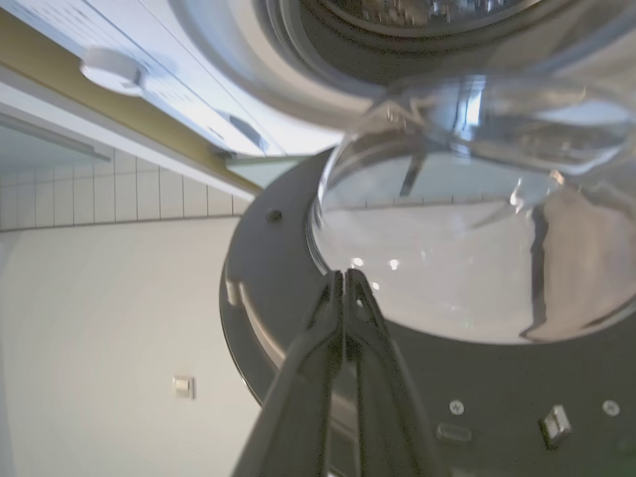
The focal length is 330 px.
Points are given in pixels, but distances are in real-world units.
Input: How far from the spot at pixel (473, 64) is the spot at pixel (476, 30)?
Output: Roughly 4.7 cm in a straight line.
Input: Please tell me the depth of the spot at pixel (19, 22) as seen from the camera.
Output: Its depth is about 25.8 cm.
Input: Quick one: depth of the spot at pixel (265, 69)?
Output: I'd say 32.4 cm.
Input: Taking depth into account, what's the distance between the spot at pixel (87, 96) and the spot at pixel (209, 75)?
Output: Straight line: 11.9 cm.
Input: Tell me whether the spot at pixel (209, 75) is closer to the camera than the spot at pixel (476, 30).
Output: No.
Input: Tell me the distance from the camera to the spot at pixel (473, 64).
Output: Maybe 32.8 cm.
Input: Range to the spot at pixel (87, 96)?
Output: Looks like 33.0 cm.
